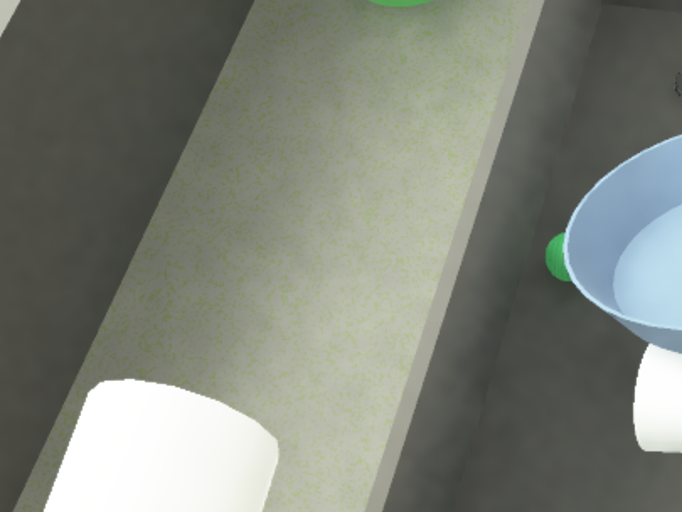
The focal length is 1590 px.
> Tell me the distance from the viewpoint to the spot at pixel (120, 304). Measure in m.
1.37 m
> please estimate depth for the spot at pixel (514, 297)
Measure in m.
1.28 m
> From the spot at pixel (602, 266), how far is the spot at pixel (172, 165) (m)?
0.45 m
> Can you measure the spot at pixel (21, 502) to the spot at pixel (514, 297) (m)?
0.43 m
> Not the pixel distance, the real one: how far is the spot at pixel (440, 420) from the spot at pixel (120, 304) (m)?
0.36 m
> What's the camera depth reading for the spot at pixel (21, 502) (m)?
1.30 m
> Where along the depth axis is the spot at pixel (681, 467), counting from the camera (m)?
1.18 m
